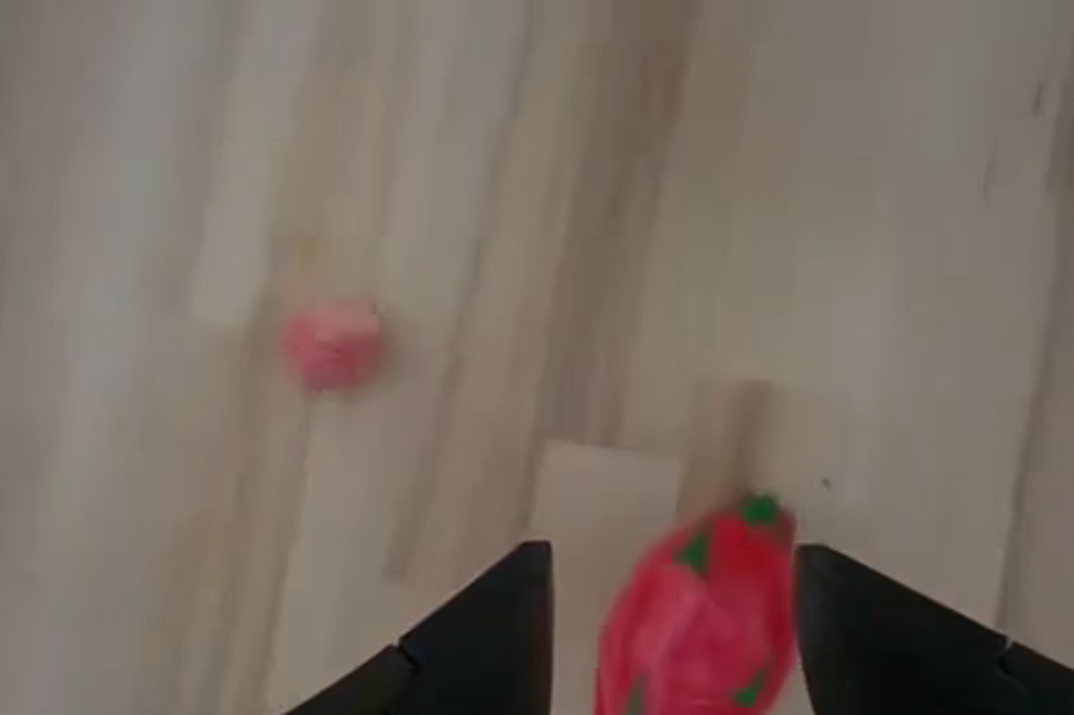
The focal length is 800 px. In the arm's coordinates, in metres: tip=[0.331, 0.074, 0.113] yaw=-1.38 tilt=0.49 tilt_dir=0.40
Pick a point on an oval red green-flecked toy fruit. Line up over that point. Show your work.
Oval red green-flecked toy fruit: at (689, 644)
Spot straight below the gripper: (685, 574)
Offset right in the image ≈ 0.001 m
Offset up in the image ≈ -0.016 m
Image right, in the arm's axes = (cos(yaw), sin(yaw)) = (cos(-1.38), sin(-1.38)) = (0.190, -0.982)
Image up, in the arm's axes = (-sin(yaw), cos(yaw)) = (0.982, 0.190)
Move = offset right × image right + offset up × image up = 0.001 × (0.190, -0.982) + (-0.016) × (0.982, 0.190) = (-0.016, -0.004) m
Goal = tip + move = (0.331, 0.074) + (-0.016, -0.004) = (0.315, 0.070) m
Length of the move = √((-0.016)² + (-0.004)²) = 0.016 m
Lined up before the move (within 0.02 m)? 0.016 < 0.02, so yes
